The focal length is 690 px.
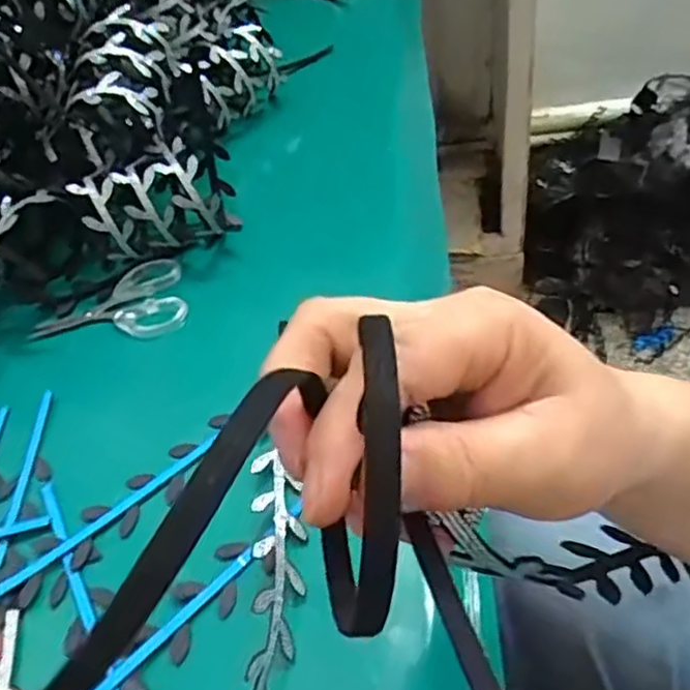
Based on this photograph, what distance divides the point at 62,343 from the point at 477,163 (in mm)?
1181

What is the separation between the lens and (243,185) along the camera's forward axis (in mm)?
700

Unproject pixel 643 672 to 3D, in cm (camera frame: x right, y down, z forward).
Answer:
(18.3, 20.1, 41.8)

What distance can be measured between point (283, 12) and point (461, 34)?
0.583 meters

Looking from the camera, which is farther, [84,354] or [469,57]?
[469,57]

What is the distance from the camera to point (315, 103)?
0.714 metres

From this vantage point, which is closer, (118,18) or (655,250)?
(118,18)

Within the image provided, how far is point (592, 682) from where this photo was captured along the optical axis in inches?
17.40

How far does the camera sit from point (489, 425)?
17.5 cm

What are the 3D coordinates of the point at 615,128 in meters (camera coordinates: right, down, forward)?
(0.549, -0.439, 1.393)

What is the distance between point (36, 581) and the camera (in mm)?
377

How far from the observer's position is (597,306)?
4.674 feet

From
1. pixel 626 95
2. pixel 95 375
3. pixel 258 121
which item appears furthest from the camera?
pixel 626 95

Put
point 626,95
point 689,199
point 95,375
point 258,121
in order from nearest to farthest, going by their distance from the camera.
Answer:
point 95,375 < point 258,121 < point 689,199 < point 626,95

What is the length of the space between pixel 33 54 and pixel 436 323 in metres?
0.504

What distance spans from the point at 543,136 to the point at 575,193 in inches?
8.24

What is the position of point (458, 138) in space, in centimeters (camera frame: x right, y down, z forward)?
(25.5, -46.2, 153.6)

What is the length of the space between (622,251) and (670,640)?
1.134m

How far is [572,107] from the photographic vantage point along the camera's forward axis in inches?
59.02

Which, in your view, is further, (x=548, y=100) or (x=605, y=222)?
(x=548, y=100)

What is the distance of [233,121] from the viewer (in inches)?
26.22

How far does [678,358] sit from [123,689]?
49.76 inches

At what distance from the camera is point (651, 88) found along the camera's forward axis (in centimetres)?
131.3
